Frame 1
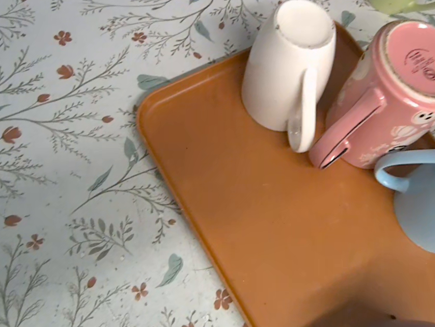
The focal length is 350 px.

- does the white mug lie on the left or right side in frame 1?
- Right
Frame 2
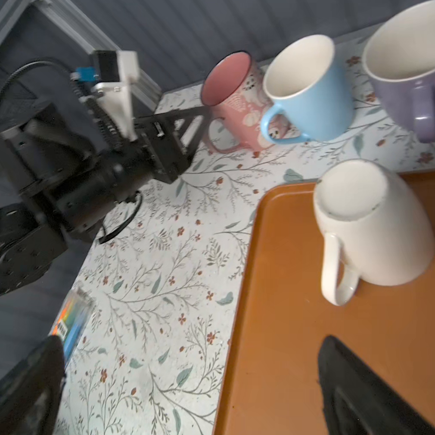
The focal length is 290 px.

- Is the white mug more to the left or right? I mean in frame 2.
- Right
